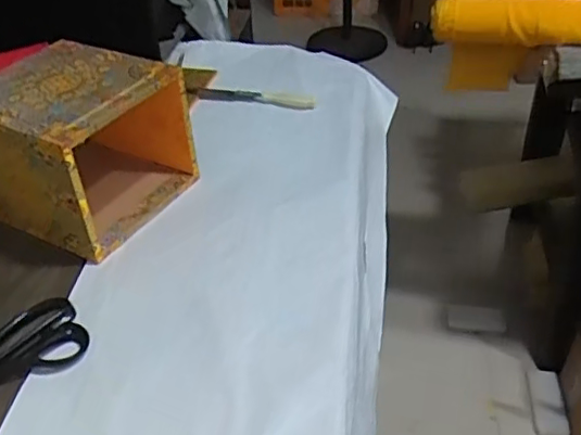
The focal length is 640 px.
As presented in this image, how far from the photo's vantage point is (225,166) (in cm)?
76.9

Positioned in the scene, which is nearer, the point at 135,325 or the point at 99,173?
the point at 135,325

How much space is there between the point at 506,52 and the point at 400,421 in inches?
28.33

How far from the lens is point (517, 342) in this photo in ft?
4.824

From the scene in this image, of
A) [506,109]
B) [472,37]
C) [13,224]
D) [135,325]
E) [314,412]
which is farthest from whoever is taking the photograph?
[506,109]

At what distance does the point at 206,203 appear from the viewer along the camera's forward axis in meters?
0.718

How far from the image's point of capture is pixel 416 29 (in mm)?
2679

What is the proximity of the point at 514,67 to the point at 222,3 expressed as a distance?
0.885m

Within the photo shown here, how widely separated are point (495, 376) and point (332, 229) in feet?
2.814

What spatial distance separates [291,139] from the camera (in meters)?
0.834

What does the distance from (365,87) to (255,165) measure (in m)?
0.261

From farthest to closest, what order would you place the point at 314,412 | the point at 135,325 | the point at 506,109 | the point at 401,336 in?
the point at 506,109 > the point at 401,336 > the point at 135,325 > the point at 314,412

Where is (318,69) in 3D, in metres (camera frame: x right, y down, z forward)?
(0.042, -0.223, 0.974)

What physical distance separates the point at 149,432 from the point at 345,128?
0.519 metres

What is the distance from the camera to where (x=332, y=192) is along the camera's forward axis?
30.03 inches

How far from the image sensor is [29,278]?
0.629m

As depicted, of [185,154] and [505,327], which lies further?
[505,327]

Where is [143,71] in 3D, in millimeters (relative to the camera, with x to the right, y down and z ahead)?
(-153, -153, 664)

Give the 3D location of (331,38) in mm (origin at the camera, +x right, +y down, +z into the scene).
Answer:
(178, -776, 2793)

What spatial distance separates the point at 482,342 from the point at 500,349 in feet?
0.131

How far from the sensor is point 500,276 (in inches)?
60.82

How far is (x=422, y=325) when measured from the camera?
58.51 inches
